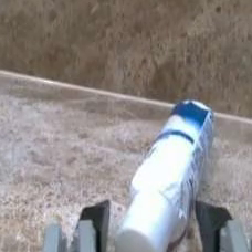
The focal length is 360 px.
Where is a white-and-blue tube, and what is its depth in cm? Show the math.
Pixel: (168, 174)
Edge pixels: (136, 171), (197, 192)
Size in pixels = sqrt((197 - 136)^2 + (192 - 171)^2) = 65 px
Physical size: about 4.5 cm
Depth = focal length * physical size / size in pixels = 360 * 4.5 / 65 = 24.9 cm
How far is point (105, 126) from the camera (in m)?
0.343
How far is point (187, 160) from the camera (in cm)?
24.2
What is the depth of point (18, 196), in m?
0.257
